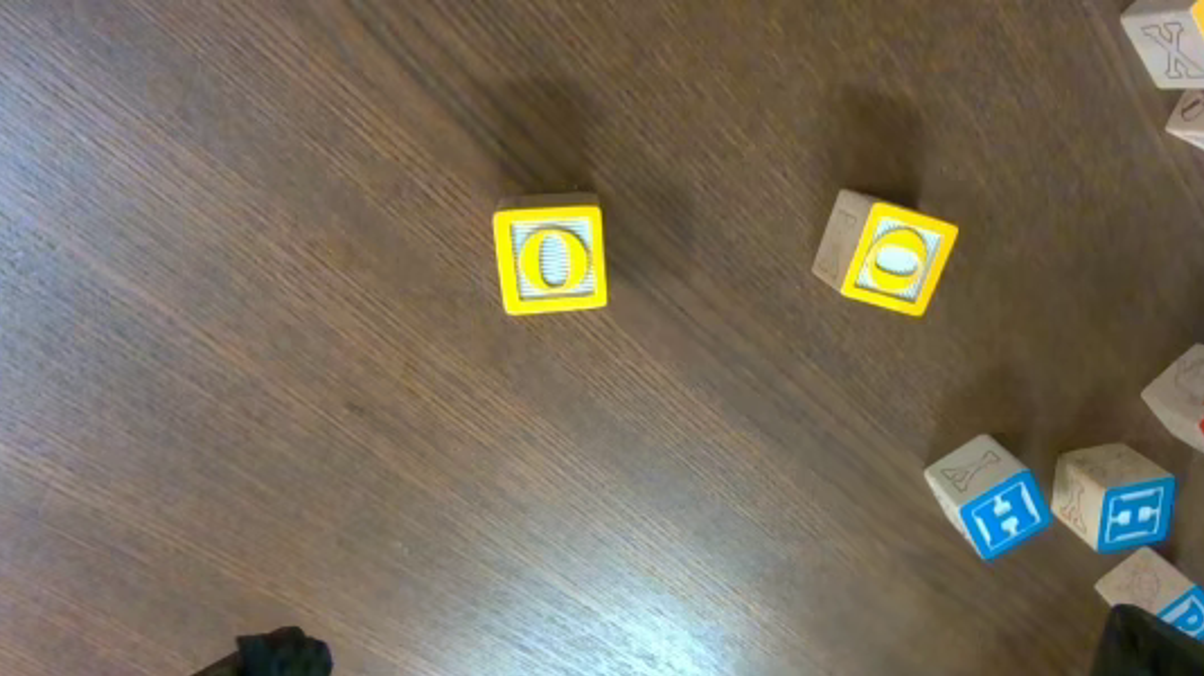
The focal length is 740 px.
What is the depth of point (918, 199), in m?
0.251
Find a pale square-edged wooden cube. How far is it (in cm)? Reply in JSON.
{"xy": [1110, 483], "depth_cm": 28.0}
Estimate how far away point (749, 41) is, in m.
0.223
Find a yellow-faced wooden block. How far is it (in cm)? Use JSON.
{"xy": [549, 224], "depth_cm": 20.7}
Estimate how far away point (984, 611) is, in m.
0.333
